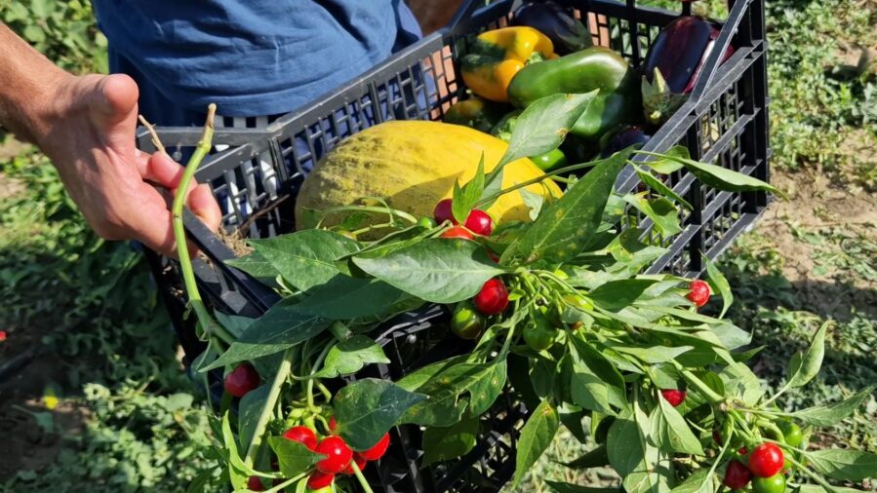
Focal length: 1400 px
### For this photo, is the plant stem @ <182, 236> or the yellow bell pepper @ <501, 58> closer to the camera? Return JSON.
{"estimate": "plant stem"}

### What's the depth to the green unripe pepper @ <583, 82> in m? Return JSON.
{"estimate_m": 1.30}

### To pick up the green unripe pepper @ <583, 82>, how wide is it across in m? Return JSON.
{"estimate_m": 0.08}

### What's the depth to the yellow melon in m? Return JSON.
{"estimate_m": 1.13}

